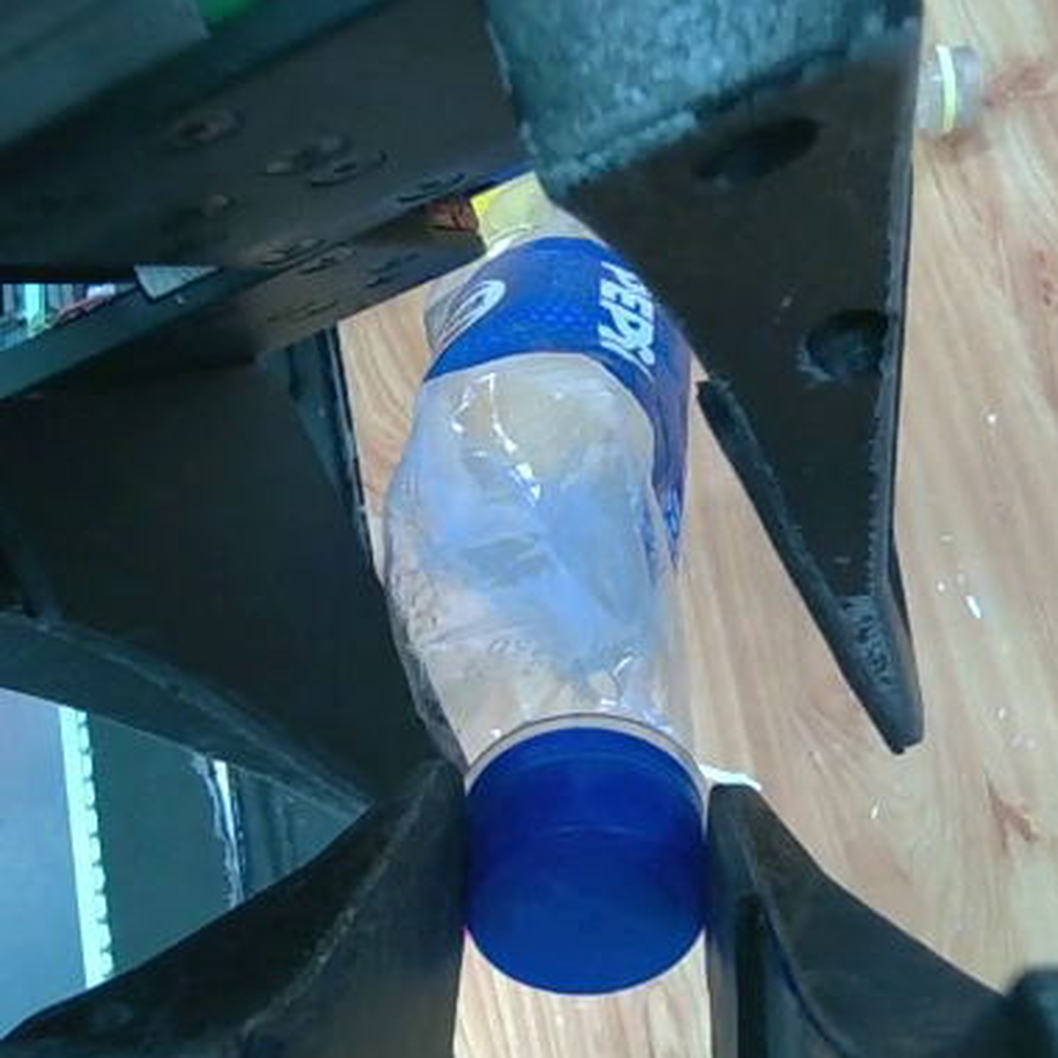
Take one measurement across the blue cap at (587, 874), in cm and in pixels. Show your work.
Physical size ≈ 3.1 cm
Endpoints: (587, 728), (587, 992)
Size in the image = 992 - 728 = 264 px
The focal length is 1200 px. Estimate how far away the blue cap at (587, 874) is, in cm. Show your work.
Distance = focal length × physical size / size in the image = 1200 × 3.1 / 264 = 14.1 cm
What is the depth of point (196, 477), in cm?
14.7
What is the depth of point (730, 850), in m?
0.12
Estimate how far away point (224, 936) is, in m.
0.09
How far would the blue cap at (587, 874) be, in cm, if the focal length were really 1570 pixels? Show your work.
Distance = focal length × physical size / size in the image = 1570 × 3.1 / 264 = 18.4 cm
